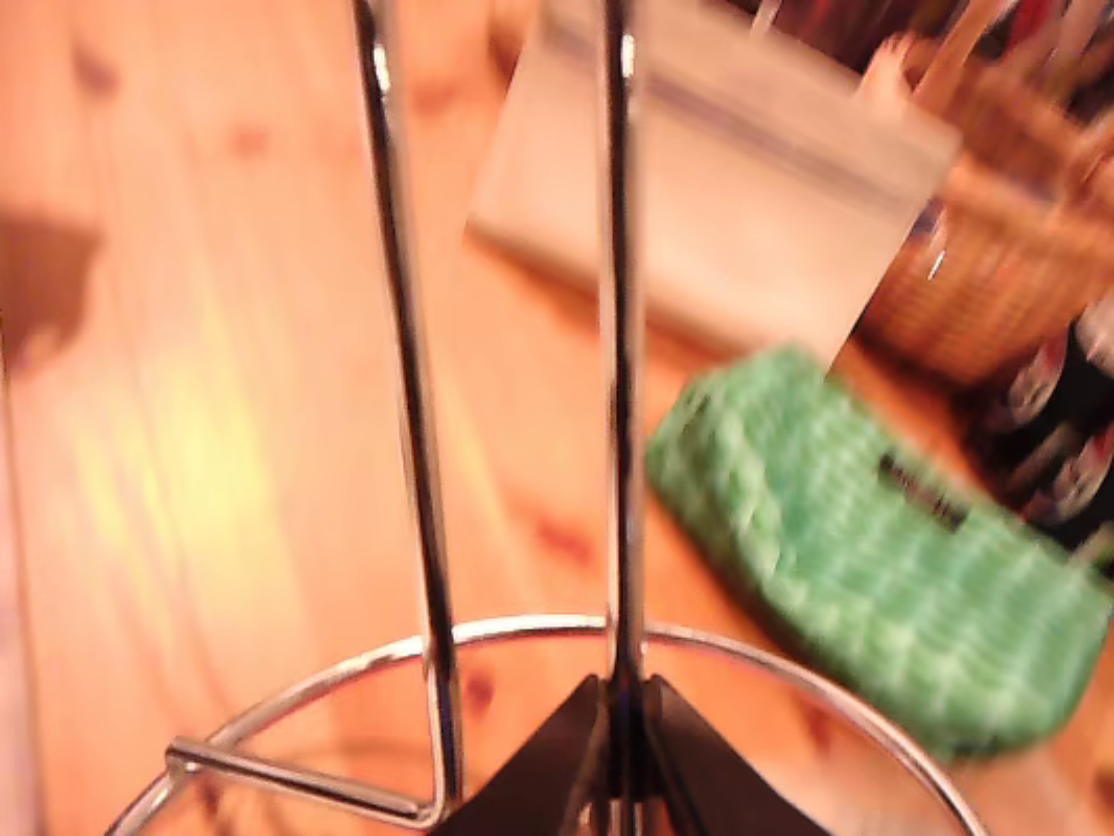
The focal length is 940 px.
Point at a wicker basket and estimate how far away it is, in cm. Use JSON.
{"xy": [1016, 230], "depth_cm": 51.2}
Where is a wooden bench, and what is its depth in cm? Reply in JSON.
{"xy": [178, 419], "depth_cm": 38.2}
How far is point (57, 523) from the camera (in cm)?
33.7
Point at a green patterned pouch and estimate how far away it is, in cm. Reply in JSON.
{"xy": [868, 554], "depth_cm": 43.9}
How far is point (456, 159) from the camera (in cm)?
57.1
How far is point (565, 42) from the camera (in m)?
0.475
